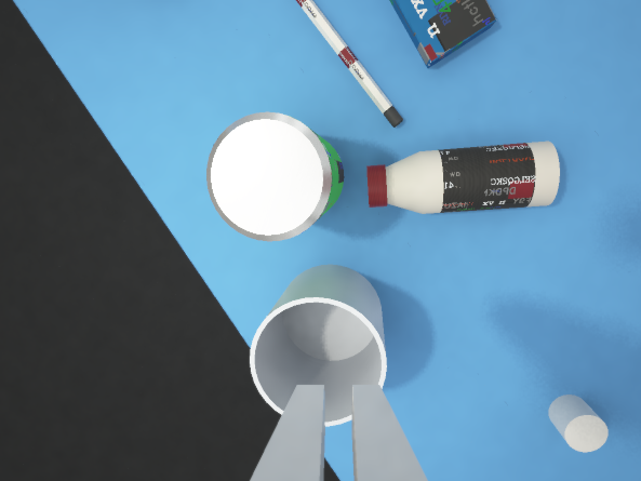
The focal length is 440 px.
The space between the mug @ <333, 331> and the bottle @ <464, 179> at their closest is 52mm.
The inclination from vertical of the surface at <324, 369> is 0°.
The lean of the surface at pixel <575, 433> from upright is 90°.
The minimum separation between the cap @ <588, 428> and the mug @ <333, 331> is 152mm.
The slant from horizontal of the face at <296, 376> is 90°.
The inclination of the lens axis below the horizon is 79°.
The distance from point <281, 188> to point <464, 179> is 132mm.
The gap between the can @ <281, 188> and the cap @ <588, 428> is 240mm.
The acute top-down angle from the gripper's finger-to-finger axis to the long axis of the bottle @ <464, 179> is 4°.
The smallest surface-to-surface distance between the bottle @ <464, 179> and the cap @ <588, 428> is 159mm.
